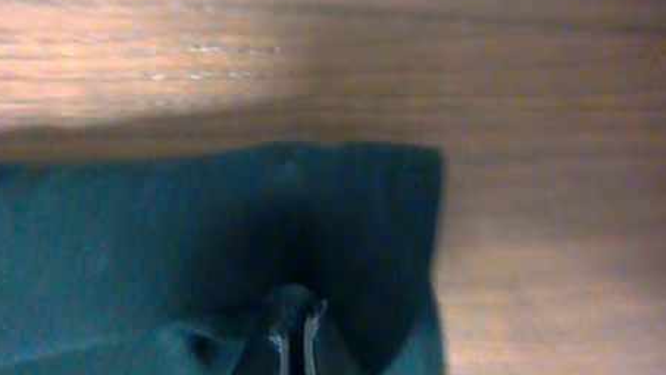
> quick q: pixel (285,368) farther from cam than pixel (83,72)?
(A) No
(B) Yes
(A)
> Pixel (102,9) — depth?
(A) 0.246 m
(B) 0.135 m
(B)
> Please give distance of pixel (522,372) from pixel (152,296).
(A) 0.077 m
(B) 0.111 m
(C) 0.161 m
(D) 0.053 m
(B)
